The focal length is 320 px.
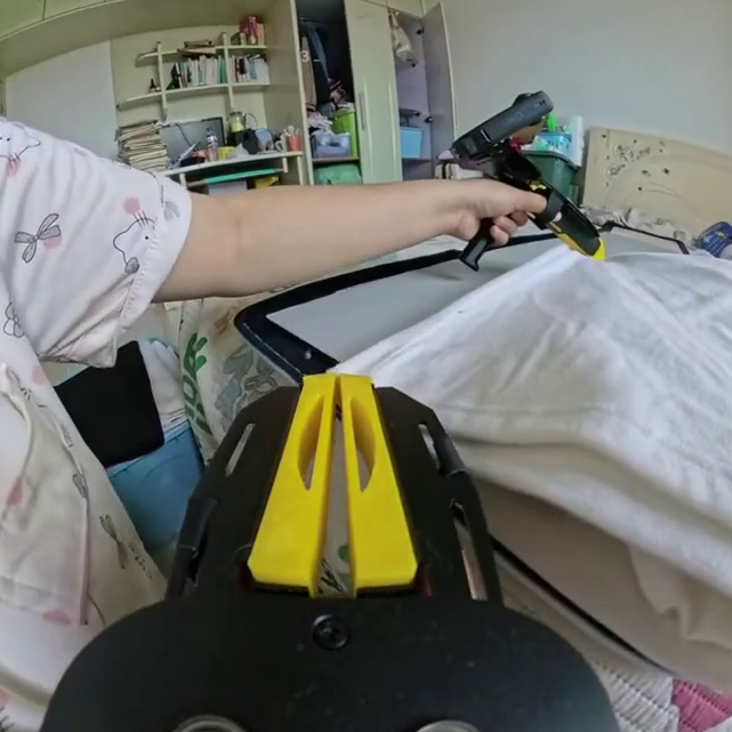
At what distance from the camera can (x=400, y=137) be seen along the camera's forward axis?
2.228m

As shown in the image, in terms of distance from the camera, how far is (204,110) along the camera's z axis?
172.4 centimetres

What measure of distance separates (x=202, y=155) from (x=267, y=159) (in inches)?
17.43

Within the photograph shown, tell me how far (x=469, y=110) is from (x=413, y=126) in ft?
1.691

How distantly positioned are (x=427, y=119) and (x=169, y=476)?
3037 millimetres

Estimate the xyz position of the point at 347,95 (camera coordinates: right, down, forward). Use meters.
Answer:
(-0.089, -1.995, 1.920)

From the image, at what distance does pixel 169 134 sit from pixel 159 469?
7.408 feet

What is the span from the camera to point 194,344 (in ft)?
1.389

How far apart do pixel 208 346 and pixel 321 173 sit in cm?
214.5

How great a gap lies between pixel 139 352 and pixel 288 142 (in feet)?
6.186

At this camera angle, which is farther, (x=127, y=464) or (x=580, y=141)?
(x=580, y=141)

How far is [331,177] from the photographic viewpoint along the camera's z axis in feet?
6.876

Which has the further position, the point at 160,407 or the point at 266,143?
the point at 266,143

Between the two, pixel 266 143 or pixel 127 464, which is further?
pixel 266 143

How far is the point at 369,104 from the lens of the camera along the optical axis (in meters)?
1.920

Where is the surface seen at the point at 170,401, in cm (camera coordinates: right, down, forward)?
(-34.4, 6.0, 50.5)

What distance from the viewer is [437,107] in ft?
7.010

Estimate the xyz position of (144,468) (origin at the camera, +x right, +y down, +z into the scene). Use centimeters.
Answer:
(-37.3, 17.1, 45.0)

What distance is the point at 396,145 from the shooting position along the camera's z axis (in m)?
2.177

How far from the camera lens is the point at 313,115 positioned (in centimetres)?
186.3

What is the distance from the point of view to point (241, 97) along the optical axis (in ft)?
5.990
